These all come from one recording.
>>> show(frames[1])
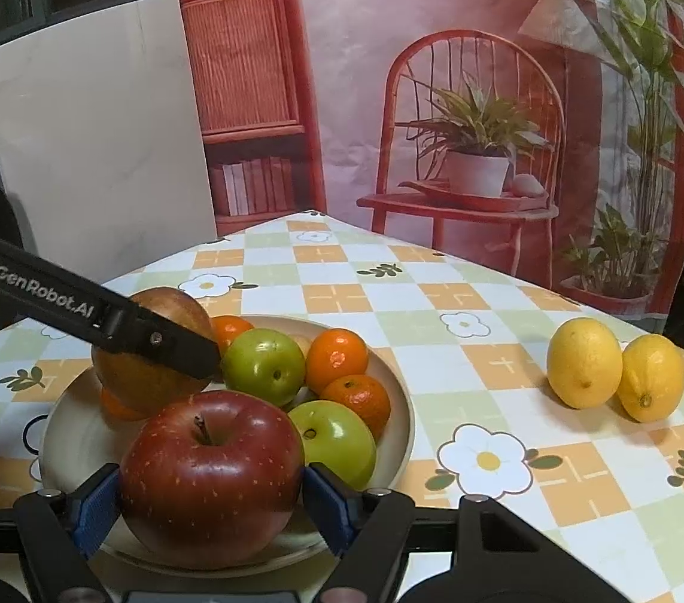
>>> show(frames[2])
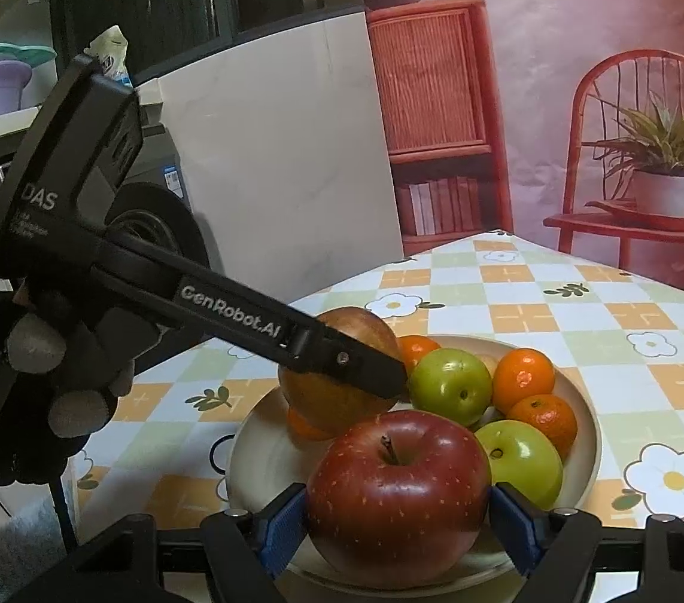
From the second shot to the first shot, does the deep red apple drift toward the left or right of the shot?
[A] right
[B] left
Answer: [B]
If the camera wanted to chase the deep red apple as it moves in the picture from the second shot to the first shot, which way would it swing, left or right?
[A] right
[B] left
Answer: [B]
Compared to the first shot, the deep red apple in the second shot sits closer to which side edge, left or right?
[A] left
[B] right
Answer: [B]
